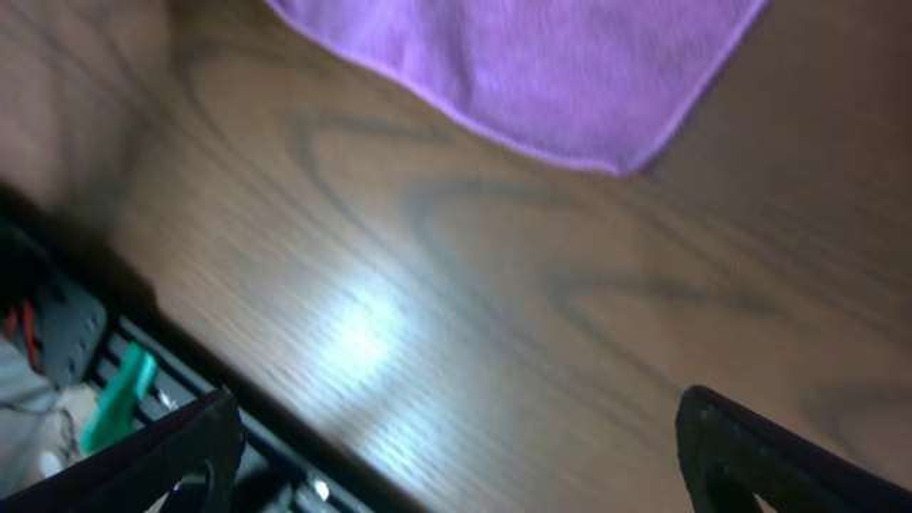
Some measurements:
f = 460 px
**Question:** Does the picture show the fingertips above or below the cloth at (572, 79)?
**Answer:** below

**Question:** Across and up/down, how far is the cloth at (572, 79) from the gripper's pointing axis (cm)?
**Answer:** 6 to the right; 5 up

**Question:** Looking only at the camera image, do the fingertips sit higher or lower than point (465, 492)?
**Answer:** higher

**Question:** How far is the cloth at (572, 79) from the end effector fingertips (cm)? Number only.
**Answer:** 21

